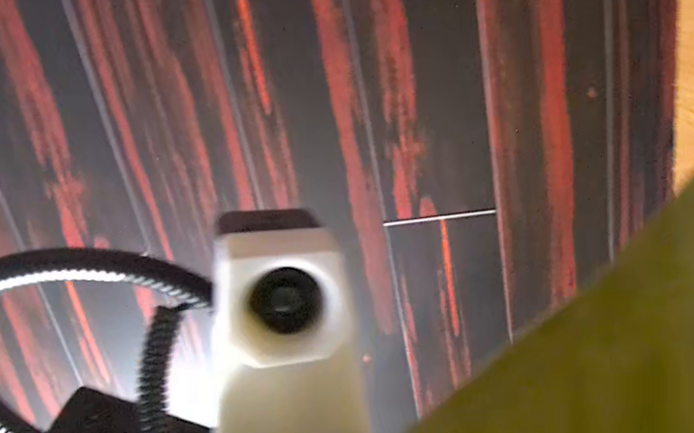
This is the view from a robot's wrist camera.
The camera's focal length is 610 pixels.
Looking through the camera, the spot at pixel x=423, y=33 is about 566 millimetres away.
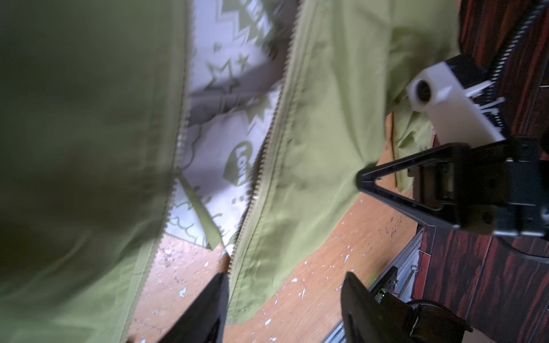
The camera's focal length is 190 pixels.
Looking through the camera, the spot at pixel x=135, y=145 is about 87 millimetres away.
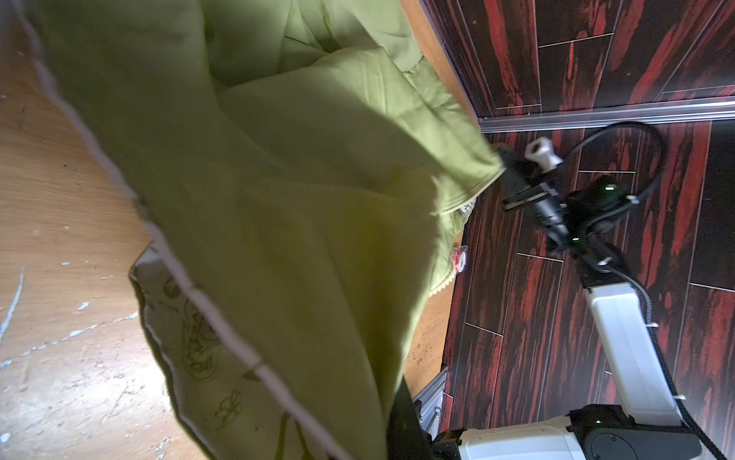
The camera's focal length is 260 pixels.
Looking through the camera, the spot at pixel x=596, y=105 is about 642 millimetres away.
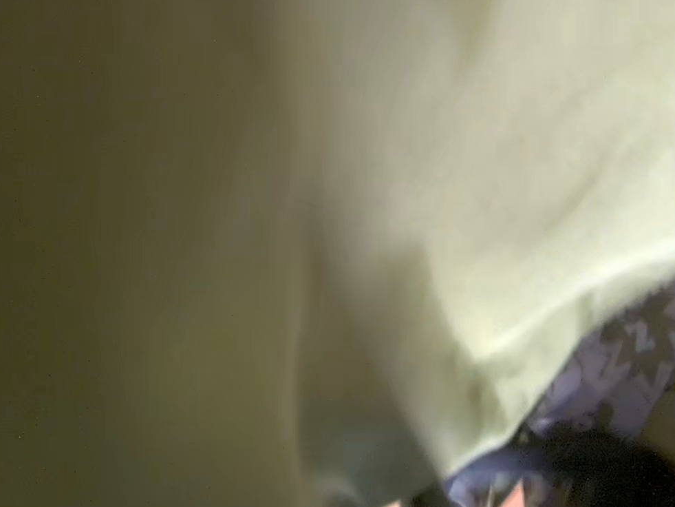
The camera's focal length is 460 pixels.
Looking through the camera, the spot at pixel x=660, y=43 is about 53 millimetres away.
